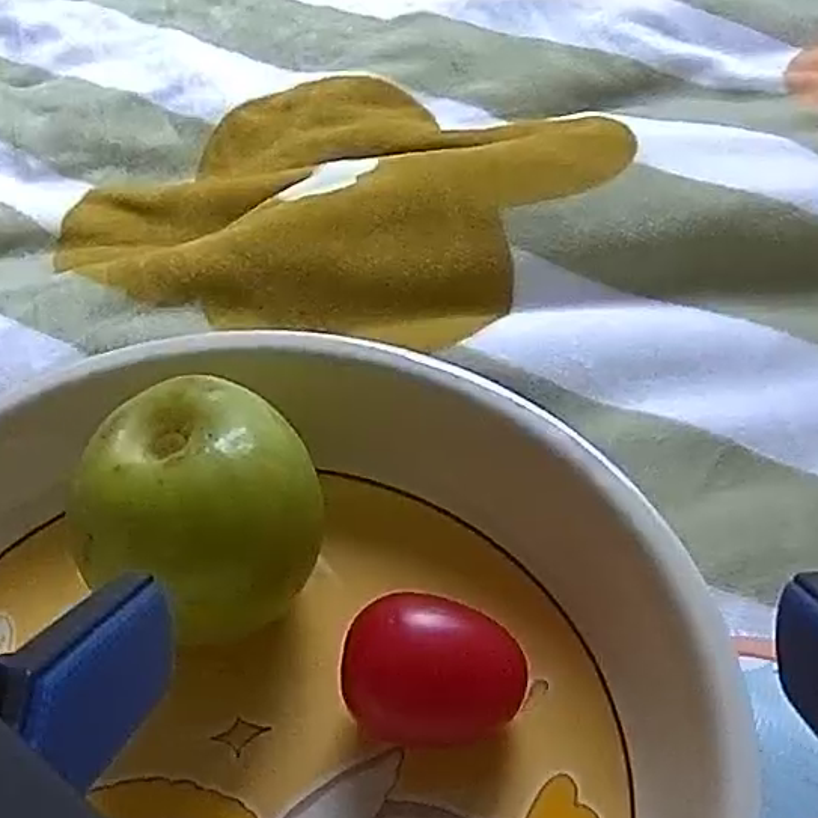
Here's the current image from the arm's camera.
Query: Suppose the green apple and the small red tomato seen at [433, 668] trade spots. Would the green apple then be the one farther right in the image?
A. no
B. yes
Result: B
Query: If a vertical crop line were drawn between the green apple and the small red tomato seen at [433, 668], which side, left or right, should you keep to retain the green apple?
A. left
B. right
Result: A
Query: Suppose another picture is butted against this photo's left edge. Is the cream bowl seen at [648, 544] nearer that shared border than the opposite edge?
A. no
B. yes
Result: A
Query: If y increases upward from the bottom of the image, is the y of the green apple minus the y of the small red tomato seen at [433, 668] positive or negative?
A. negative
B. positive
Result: B
